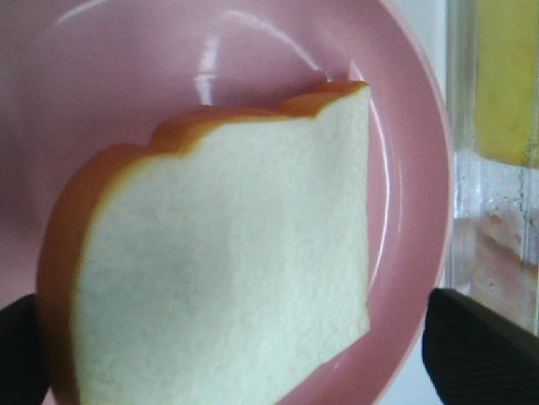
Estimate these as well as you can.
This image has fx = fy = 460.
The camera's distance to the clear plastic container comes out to 21.1 centimetres.
